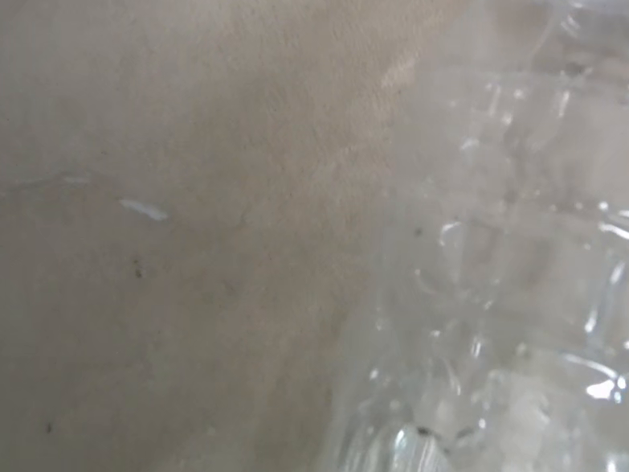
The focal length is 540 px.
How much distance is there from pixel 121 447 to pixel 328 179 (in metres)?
0.069

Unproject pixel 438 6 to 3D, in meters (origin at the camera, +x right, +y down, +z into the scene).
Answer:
(0.030, -0.052, 0.126)

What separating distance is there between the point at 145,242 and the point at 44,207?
20 mm

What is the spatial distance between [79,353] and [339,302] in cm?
5.4

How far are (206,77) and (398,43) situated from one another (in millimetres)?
44

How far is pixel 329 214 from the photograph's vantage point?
0.420 ft

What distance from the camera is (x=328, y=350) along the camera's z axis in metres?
0.130

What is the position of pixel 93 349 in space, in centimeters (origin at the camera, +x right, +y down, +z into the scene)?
(-4.4, 2.2, 12.9)

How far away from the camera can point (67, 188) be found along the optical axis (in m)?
0.127

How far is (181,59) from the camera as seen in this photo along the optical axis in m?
0.126

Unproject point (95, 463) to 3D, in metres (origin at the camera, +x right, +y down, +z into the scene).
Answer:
(-0.043, 0.044, 0.130)

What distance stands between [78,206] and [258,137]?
0.038 metres

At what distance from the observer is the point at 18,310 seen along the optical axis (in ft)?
0.422

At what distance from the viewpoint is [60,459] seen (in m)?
0.130

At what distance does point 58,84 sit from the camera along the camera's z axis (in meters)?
0.126

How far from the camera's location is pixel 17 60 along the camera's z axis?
12.6cm

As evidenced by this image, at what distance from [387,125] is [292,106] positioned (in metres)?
0.022

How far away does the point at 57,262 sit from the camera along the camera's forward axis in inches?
5.04
